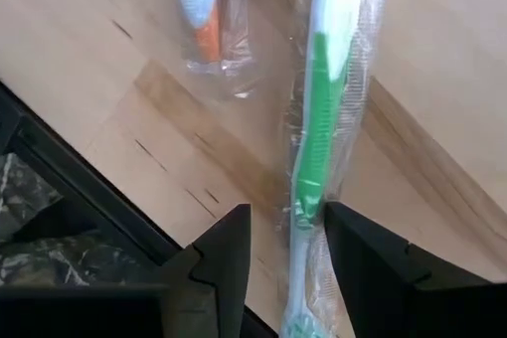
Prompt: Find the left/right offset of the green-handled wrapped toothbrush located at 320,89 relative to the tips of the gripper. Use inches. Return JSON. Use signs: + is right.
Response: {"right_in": 0.2}

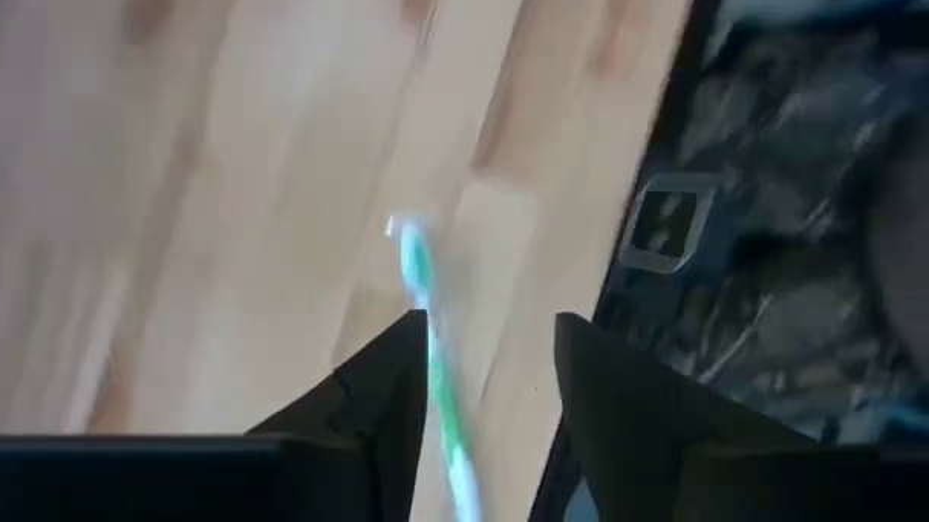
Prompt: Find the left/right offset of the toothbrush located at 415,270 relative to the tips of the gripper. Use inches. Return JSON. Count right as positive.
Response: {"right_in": -1.0}

